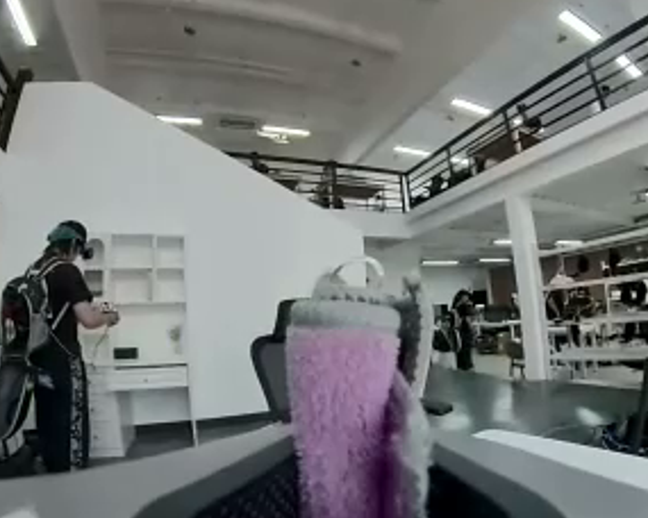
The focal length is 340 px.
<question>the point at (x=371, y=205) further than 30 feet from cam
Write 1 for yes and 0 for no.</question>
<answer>0</answer>
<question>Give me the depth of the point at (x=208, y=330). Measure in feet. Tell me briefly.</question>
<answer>10.7 feet from the camera.</answer>
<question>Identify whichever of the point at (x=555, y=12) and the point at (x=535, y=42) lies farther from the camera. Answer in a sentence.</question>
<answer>The point at (x=535, y=42) sits farther back.</answer>
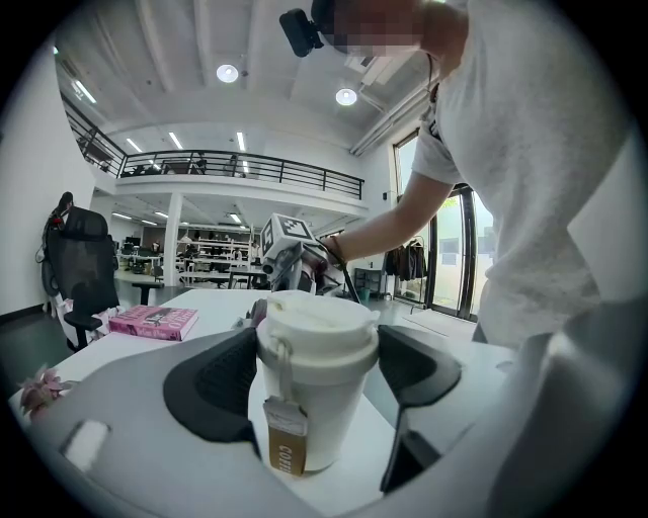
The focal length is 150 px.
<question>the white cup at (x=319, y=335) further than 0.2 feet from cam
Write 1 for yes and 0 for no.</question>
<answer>1</answer>
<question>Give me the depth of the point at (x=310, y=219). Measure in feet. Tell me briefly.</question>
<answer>20.1 feet from the camera.</answer>
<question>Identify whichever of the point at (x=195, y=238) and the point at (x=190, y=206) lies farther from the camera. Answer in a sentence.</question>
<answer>The point at (x=190, y=206) sits farther back.</answer>
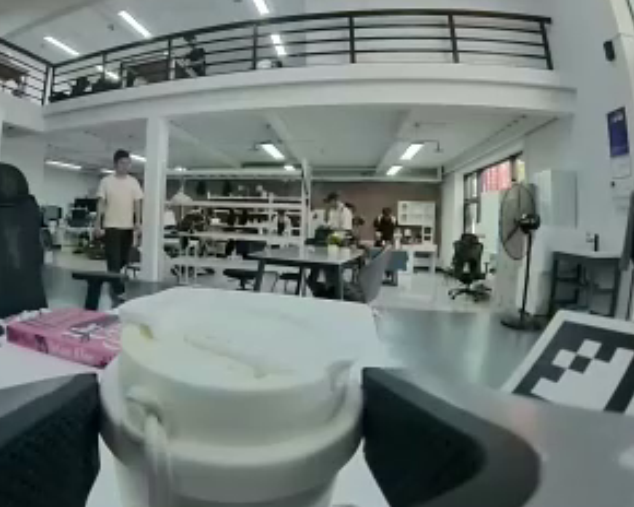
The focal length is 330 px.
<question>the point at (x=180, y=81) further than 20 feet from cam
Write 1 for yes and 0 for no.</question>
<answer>0</answer>
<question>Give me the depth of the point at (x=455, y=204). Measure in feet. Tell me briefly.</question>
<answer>21.9 feet from the camera.</answer>
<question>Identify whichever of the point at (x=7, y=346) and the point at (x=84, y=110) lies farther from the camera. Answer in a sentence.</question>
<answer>The point at (x=84, y=110) sits farther back.</answer>
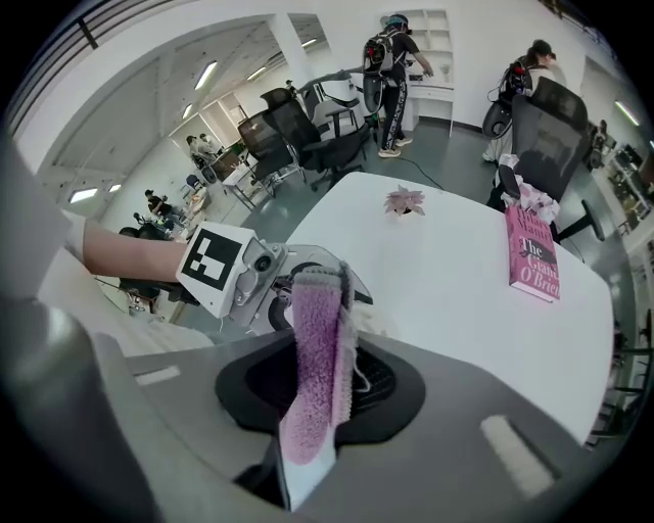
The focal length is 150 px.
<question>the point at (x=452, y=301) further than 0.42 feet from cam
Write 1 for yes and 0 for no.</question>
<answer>1</answer>
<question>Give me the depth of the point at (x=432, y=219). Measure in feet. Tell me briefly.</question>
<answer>1.2 feet from the camera.</answer>
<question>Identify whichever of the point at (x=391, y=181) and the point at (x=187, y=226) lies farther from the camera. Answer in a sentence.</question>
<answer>The point at (x=187, y=226) sits farther back.</answer>
